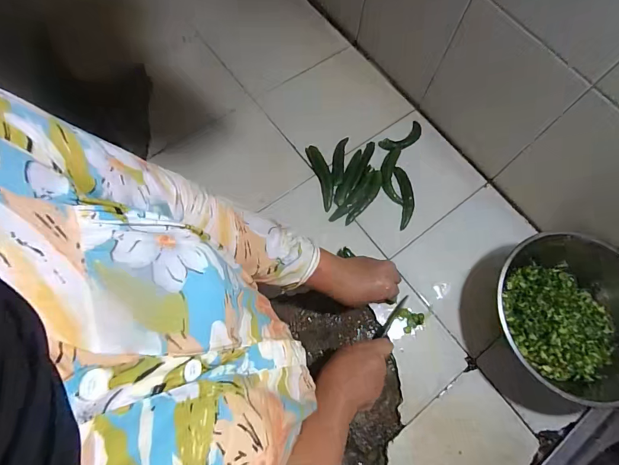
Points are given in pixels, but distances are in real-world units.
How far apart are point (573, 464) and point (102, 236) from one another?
26.77 inches

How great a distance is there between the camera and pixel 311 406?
0.370 metres

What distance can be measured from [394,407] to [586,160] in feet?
1.798

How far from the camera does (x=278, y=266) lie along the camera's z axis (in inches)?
16.97

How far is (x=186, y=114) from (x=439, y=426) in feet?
2.281

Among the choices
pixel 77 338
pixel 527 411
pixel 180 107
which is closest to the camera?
pixel 77 338

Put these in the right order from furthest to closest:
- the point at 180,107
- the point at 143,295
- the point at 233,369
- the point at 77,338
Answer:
the point at 180,107 → the point at 233,369 → the point at 143,295 → the point at 77,338

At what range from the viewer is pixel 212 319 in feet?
0.851

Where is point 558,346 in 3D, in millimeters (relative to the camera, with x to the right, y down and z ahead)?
(364, 166, 508)

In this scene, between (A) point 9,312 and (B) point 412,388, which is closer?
(A) point 9,312

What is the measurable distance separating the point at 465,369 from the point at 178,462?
481 mm

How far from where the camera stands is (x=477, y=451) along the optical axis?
500mm

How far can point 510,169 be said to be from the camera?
708mm

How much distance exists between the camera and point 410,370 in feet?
1.778

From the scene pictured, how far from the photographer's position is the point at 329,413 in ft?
1.344

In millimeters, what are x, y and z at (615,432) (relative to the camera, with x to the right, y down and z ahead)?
(473, 309, 536)

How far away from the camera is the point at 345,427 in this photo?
1.372 feet

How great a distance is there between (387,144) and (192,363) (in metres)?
0.547

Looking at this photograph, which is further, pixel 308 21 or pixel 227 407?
pixel 308 21

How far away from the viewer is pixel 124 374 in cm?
19.8

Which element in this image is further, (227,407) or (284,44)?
(284,44)

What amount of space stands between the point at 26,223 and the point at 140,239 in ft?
0.196

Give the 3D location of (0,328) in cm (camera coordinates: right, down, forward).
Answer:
(-12.2, 3.8, 14.2)
